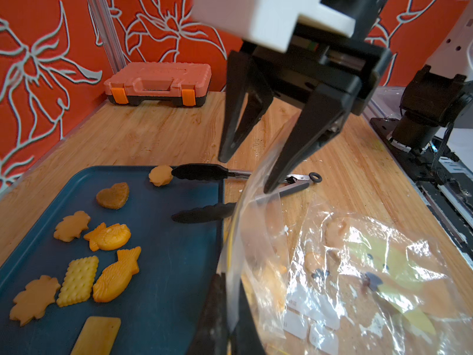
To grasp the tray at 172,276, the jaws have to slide left.
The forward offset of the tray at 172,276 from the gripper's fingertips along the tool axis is 0.10 meters.
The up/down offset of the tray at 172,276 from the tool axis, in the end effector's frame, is 0.13 meters down.
